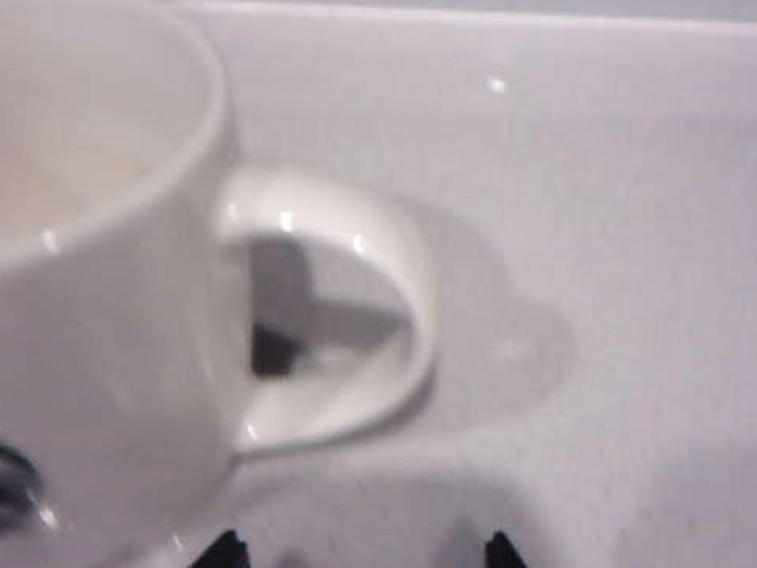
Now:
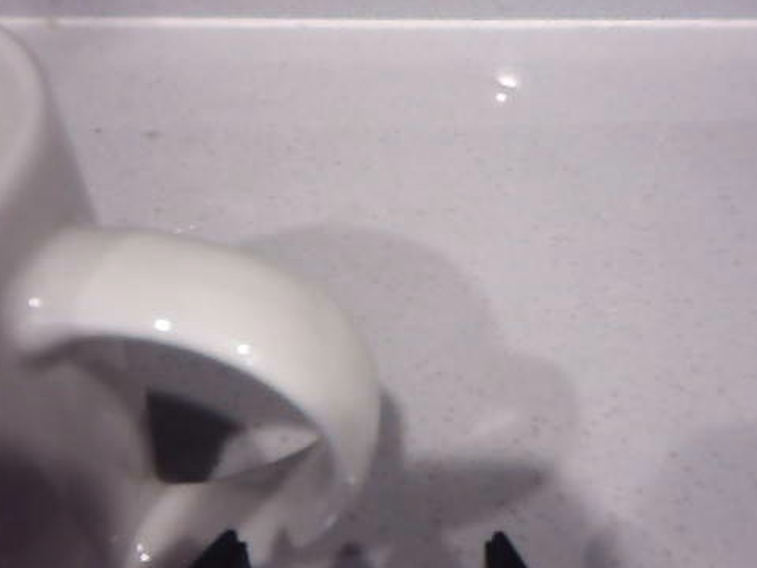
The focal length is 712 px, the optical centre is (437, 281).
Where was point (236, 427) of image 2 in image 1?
[301, 347]
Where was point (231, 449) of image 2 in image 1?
[300, 361]
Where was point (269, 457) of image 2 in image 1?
[330, 365]
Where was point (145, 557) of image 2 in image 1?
[249, 429]
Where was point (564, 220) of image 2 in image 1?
[566, 192]
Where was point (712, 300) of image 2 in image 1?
[687, 261]
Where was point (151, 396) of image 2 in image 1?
hidden
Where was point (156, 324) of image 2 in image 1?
[309, 228]
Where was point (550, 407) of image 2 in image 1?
[553, 339]
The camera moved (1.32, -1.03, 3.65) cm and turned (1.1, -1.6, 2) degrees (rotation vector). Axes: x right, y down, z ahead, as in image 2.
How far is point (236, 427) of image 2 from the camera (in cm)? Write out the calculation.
Match in image 1: (301, 347)
Lens distortion: small
Corrected for the turn = (301, 347) rotated by (-1.1, 1.6, -2) degrees = (324, 365)
Disparity in x = 324 - 236 = 88 px
Pixels from centre = 324 - 437 = -113 px
Depth = (focal length × move right - pixels from centre × move ahead) / disparity = (712 × 1.32 - (-113) × 3.65) / 88 = (939.84 - (-412.45)) / 88 = 1352.29 / 88 = 15.4 cm
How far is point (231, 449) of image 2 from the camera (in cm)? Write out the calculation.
Match in image 1: (300, 361)
Lens distortion: small
Corrected for the turn = (300, 361) rotated by (-1.1, 1.6, -2) degrees = (323, 379)
Disparity in x = 323 - 231 = 92 px
Pixels from centre = 323 - 437 = -114 px
Depth = (focal length × move right - pixels from centre × move ahead) / disparity = (712 × 1.32 - (-114) × 3.65) / 92 = (939.84 - (-416.1)) / 92 = 1355.94 / 92 = 14.7 cm
